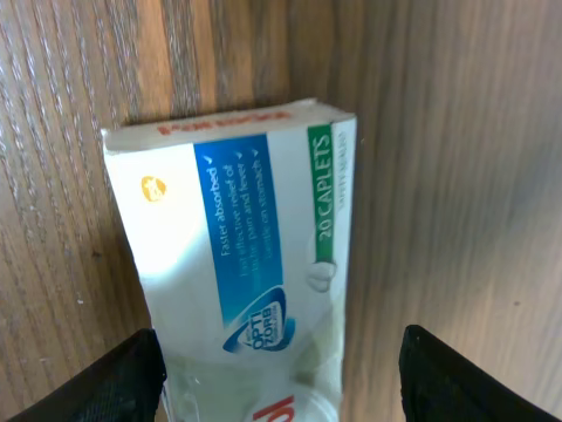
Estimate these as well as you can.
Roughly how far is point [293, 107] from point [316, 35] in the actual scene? Approximately 0.9 inches
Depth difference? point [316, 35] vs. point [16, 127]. Approximately 0.9 inches
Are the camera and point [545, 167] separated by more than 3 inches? Yes
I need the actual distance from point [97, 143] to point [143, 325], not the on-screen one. Approximately 2.1 inches
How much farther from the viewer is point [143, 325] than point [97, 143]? Approximately 0.8 inches
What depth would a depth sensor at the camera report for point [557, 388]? Approximately 9.7 inches
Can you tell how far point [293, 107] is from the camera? Approximately 3.7 inches
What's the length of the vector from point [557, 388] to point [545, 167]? Approximately 6.7 inches
